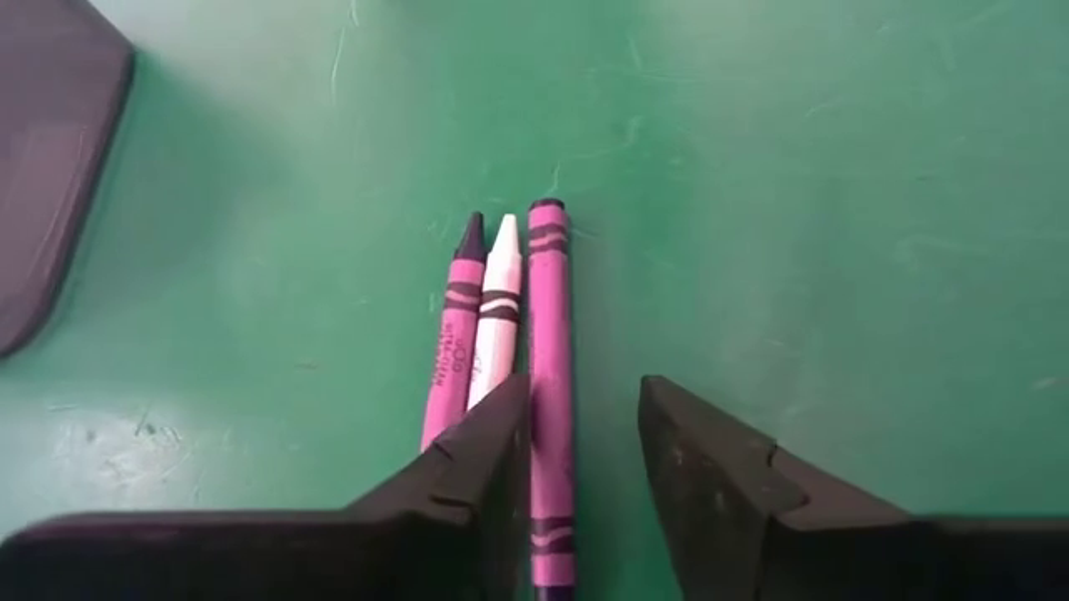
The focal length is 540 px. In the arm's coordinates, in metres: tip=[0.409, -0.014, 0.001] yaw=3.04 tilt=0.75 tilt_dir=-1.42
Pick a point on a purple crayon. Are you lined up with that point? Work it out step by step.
Purple crayon: pixel (446, 399)
Where the gripper would land if it went straight down: (592, 403)
Offset right in the image ≈ -0.030 m
Offset up in the image ≈ 0.001 m
Image right, in the arm's axes = (cos(yaw), sin(yaw)) = (cos(3.04), sin(3.04)) = (-0.995, 0.101)
Image up, in the arm's axes = (-sin(yaw), cos(yaw)) = (-0.101, -0.995)
Move = offset right * image right + offset up * image up = -0.030 * (-0.995, 0.101) + 0.001 * (-0.101, -0.995) = (0.030, -0.004) m
New position = tip + move = (0.409, -0.014) + (0.030, -0.004) = (0.439, -0.018) m
Distance to move = sqrt(0.030^2 + (-0.004)^2) = 0.030 m
Lined up (within 0.02 m)? 0.030 >= 0.02, so no
